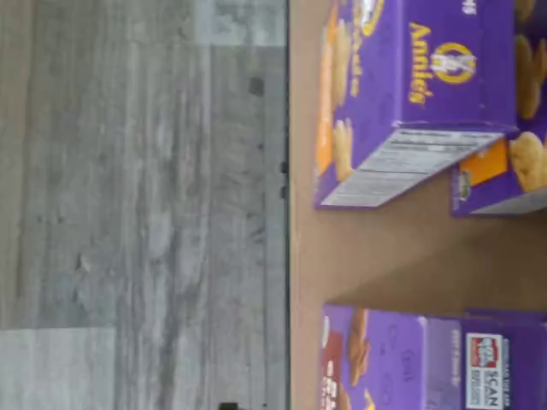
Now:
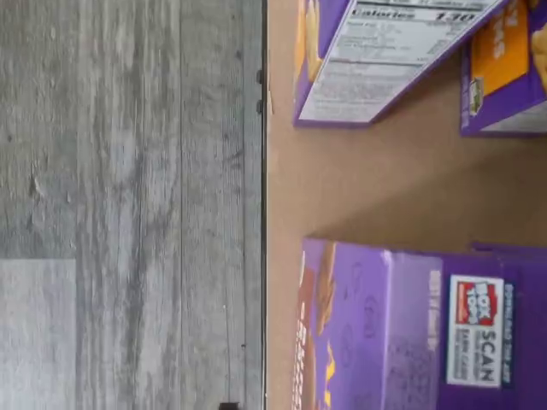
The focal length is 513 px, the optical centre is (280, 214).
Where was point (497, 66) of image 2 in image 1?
[481, 163]
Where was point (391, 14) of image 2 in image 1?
[412, 147]
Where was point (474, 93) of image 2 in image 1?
[463, 183]
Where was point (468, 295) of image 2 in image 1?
[478, 347]
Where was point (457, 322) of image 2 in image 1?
[472, 365]
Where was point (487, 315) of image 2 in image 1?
[492, 360]
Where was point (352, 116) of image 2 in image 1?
[365, 203]
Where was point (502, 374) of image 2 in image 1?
[504, 400]
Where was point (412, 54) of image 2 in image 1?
[421, 167]
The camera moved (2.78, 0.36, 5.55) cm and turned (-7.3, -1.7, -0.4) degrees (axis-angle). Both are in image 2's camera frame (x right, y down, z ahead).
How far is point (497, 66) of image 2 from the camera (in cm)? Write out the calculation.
In image 1: (481, 163)
Lens distortion: small
Corrected for the turn = (481, 163) rotated by (7.3, 1.7, 0.4) degrees = (504, 96)
Disparity in y = 96 - 66 = 30 px
Pixels from centre = 96 - 214 = -118 px
Depth = (focal length · move down - pixels from centre · move ahead) / disparity = (513 · 0.36 - (-118) · 5.55) / 30 = (184.68 - (-654.9)) / 30 = 839.58 / 30 = 28.0 cm
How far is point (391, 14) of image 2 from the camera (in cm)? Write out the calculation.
In image 1: (412, 147)
Lens distortion: small
Corrected for the turn = (412, 147) rotated by (7.3, 1.7, 0.4) degrees = (433, 79)
Disparity in y = 79 - 14 = 65 px
Pixels from centre = 79 - 214 = -135 px
Depth = (focal length · move down - pixels from centre · move ahead) / disparity = (513 · 0.36 - (-135) · 5.55) / 65 = (184.68 - (-749.25)) / 65 = 933.93 / 65 = 14.4 cm
